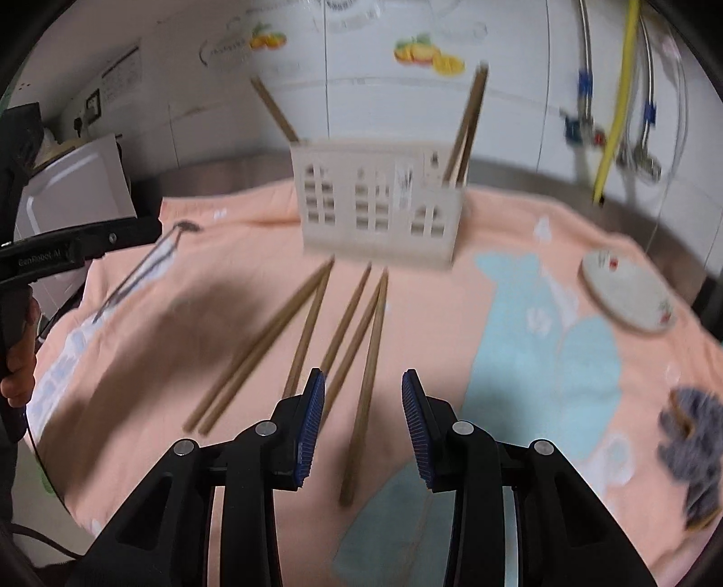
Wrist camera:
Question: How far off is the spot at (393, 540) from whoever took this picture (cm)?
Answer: From the lens, the spot at (393, 540) is about 12.3 centimetres away.

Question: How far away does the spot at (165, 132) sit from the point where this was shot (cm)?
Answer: In camera coordinates, the spot at (165, 132) has a depth of 37.3 centimetres.

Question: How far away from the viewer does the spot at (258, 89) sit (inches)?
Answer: Looking through the camera, the spot at (258, 89) is about 8.0 inches away.

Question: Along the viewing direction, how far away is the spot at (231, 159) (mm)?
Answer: Measured from the camera, the spot at (231, 159) is 390 millimetres away.

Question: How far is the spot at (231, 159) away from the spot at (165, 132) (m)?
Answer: Going straight from the spot at (231, 159) to the spot at (165, 132) covers 0.200 metres.

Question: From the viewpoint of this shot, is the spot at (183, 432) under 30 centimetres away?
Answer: Yes.

